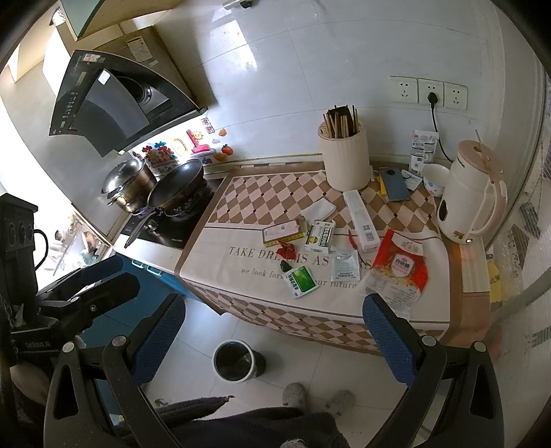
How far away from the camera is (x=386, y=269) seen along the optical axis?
1.524ft

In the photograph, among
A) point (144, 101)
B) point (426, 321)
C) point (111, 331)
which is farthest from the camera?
point (111, 331)

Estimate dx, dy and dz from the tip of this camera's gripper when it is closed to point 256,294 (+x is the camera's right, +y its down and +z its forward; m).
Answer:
(-0.052, 0.120, 0.404)

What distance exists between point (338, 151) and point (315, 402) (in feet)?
3.79

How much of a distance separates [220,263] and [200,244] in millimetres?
133

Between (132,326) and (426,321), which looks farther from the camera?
(132,326)

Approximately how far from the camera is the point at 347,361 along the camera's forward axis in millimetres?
937

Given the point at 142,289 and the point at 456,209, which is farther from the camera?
the point at 142,289

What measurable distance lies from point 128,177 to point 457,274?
4.312ft

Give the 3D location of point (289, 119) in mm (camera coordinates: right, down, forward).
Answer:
(46, -398, 666)

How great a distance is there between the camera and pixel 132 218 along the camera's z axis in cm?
105.0

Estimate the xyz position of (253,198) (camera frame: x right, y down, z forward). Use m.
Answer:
(-0.085, -0.129, 0.781)

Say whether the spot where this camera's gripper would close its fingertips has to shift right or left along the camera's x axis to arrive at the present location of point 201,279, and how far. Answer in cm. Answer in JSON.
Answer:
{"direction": "left", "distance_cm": 23.0}

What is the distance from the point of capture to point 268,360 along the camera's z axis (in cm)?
107.7

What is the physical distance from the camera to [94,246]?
3.091 feet

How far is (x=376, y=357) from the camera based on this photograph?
89.2 cm

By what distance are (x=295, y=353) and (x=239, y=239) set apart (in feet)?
2.60

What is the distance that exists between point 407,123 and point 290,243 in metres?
0.54

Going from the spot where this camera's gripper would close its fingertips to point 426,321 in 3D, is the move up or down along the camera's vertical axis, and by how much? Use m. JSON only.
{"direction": "down", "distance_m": 0.156}

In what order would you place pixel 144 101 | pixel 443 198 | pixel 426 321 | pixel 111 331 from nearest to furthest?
1. pixel 426 321
2. pixel 443 198
3. pixel 144 101
4. pixel 111 331

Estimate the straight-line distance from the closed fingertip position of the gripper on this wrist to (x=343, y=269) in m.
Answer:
0.41

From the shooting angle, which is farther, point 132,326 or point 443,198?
point 132,326

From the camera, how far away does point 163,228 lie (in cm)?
87.3

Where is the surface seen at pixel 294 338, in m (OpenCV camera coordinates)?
(0.102, 0.607, 1.120)

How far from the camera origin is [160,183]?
0.87m

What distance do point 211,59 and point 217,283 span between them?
744 millimetres

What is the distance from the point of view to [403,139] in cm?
56.7
